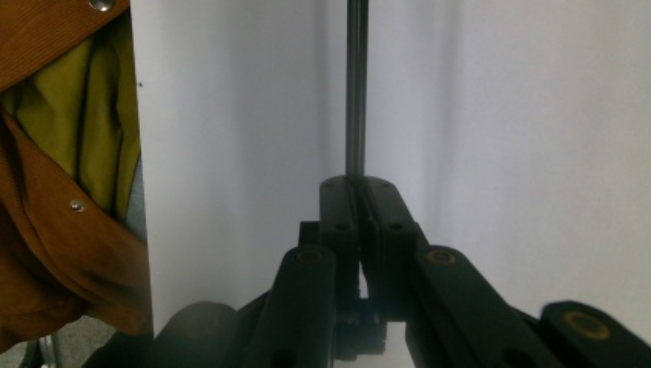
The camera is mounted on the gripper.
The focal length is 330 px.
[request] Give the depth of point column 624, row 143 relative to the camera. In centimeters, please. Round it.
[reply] 15
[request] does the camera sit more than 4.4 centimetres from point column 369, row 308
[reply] Yes.
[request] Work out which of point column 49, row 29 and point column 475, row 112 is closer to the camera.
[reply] point column 475, row 112
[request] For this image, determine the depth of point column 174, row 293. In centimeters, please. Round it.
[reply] 19
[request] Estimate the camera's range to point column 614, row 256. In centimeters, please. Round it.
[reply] 16
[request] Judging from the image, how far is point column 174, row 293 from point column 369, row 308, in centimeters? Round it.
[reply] 15
